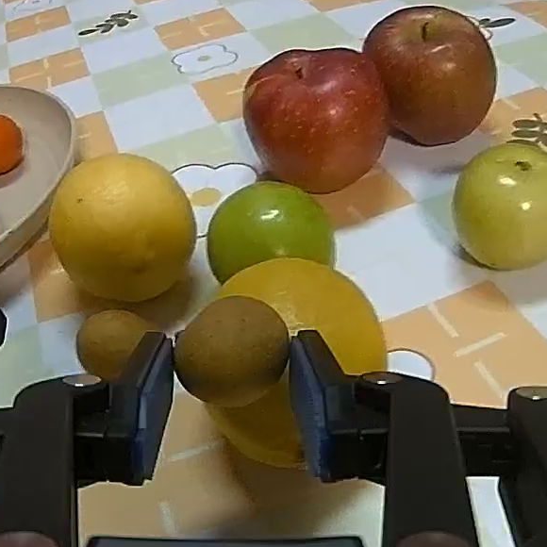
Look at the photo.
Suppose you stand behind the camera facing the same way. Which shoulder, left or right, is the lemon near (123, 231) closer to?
left
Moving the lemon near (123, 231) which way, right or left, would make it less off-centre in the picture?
right
